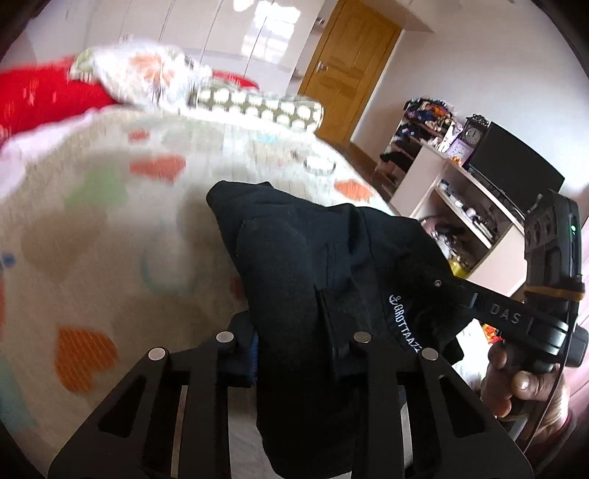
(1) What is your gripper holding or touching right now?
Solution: The gripper is holding a piece of dark cloth that looks like a garment.
(2) When you look at this photo, can you tell me which of the two, the wooden door at (350, 70) or the surface at (421, 173), is positioned farther away from the camera that took it?
Solution: wooden door at (350, 70)
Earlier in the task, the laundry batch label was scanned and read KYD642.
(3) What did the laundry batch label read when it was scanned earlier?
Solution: The laundry batch label read KYD642.
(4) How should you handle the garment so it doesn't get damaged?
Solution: Grip it gently and avoid snagging it.
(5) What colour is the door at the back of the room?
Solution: The door is an orange-brown wood colour.
